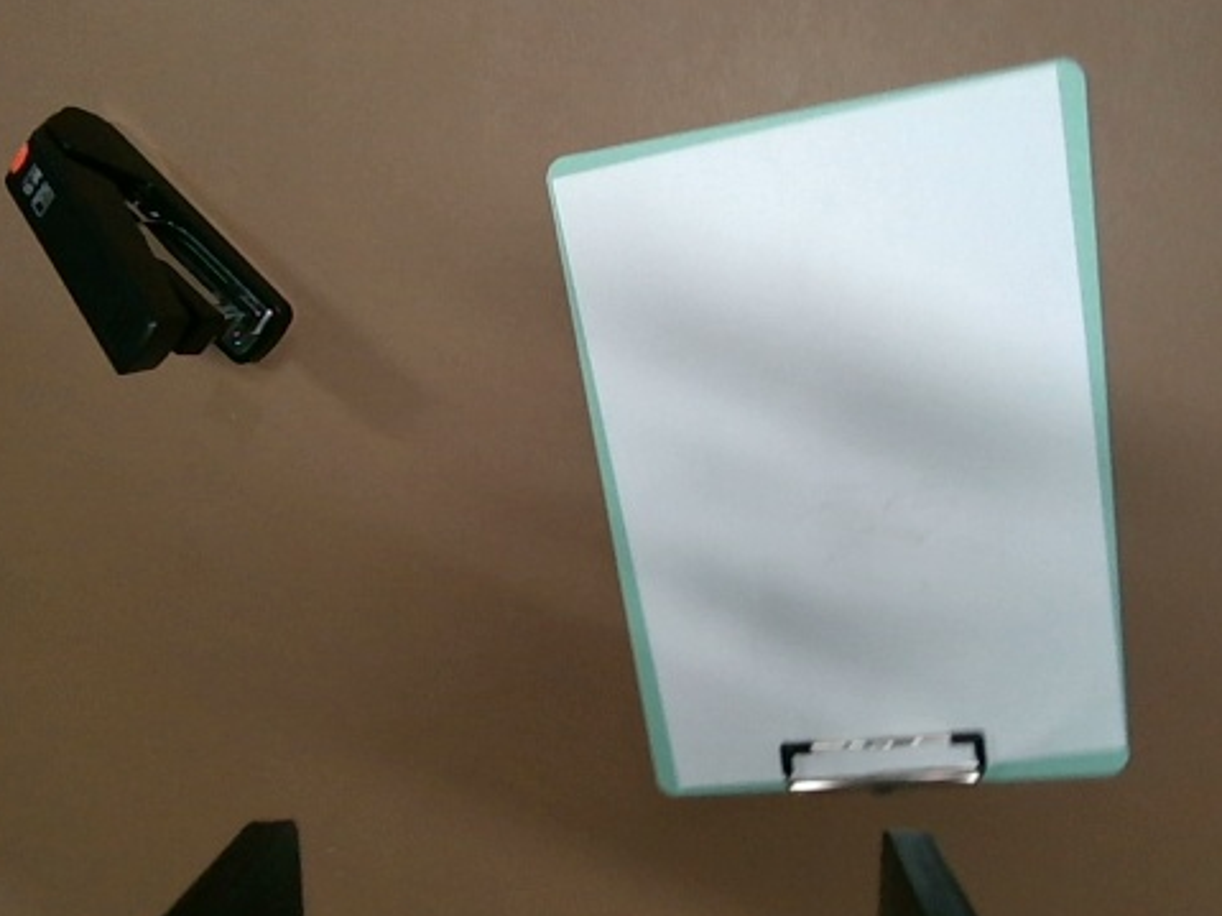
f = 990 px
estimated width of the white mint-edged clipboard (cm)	22.1
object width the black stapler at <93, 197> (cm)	11.3
